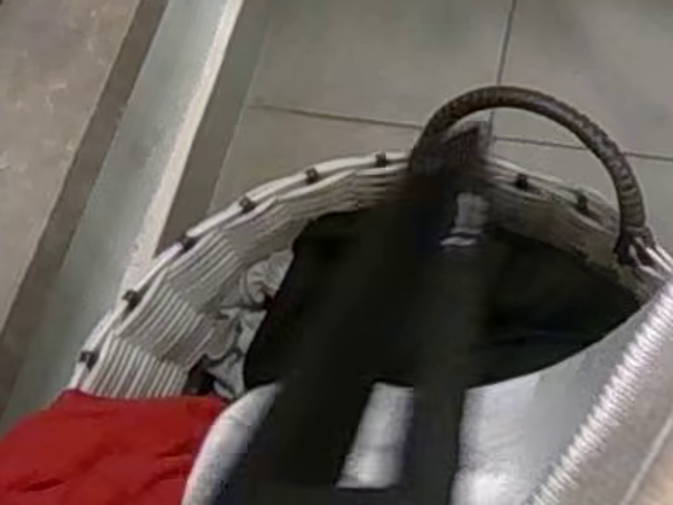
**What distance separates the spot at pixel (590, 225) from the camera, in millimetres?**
590 millimetres

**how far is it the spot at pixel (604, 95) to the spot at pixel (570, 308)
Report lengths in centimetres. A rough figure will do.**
52 centimetres

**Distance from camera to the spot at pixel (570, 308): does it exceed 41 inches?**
no

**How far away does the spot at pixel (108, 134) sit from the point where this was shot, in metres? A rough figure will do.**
0.81 metres

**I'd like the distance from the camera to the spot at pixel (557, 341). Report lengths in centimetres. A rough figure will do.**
60 centimetres

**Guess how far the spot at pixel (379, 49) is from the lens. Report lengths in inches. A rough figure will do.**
47 inches

